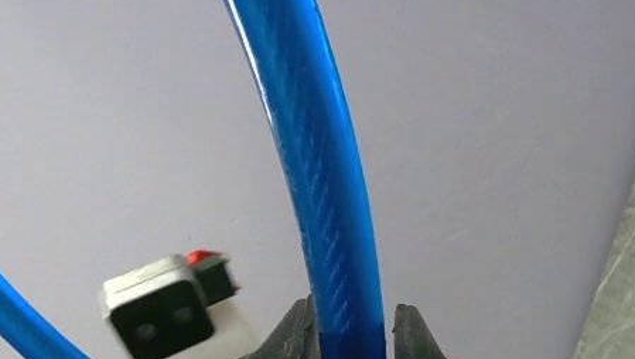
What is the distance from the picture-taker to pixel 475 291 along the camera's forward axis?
2.245 feet

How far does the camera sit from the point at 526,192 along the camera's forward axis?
0.677 m

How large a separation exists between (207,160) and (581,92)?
418mm

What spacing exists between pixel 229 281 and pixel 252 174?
0.375 metres

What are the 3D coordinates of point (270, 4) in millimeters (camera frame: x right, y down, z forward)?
(-6, -25, 94)

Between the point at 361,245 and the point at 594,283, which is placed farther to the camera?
the point at 594,283

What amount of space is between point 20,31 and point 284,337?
2.083 ft

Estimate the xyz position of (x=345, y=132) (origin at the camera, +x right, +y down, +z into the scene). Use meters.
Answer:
(0.005, -0.007, 0.100)

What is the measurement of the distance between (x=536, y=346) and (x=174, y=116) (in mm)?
483

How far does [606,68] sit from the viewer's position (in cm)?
66.8

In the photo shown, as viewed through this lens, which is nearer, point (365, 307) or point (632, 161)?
point (365, 307)

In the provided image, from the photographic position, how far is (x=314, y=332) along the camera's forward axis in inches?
4.53

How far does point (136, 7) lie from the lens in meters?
0.654

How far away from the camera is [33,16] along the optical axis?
0.653m

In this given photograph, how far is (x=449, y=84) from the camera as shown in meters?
0.667

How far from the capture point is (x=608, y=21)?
0.665m
